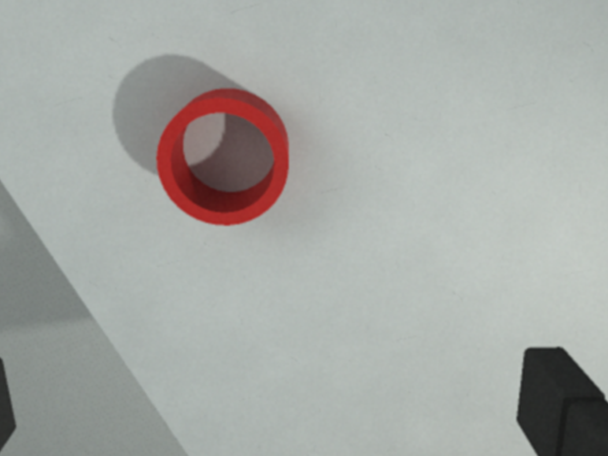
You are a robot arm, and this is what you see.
Looking at the surface at (78,234) and the roll of tape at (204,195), the one closer to the robot's fingers is the roll of tape.
